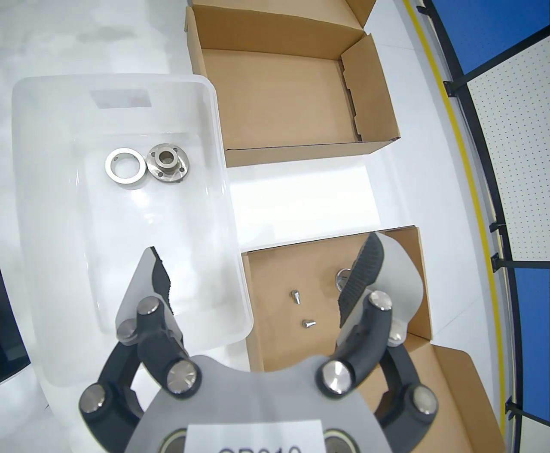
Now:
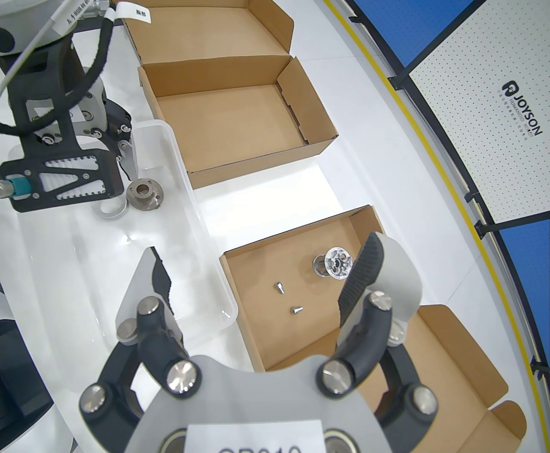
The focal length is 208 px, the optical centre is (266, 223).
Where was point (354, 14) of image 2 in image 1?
[422, 4]
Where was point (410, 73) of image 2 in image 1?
[468, 82]
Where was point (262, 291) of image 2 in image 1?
[277, 297]
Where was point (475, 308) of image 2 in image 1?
[468, 339]
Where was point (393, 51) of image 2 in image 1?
[456, 54]
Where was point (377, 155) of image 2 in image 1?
[413, 162]
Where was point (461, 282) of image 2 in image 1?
[462, 311]
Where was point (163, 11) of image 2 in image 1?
out of view
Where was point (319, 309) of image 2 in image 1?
[332, 328]
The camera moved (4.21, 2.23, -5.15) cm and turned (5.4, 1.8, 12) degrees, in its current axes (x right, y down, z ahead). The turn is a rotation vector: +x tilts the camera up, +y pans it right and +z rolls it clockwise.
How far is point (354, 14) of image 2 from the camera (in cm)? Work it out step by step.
Same point in image 1: (422, 4)
Lens distortion: too large to triangulate
Depth ≈ 171.4 cm
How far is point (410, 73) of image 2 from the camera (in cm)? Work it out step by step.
Same point in image 1: (468, 82)
Lens distortion: too large to triangulate
Depth ≈ 158.3 cm
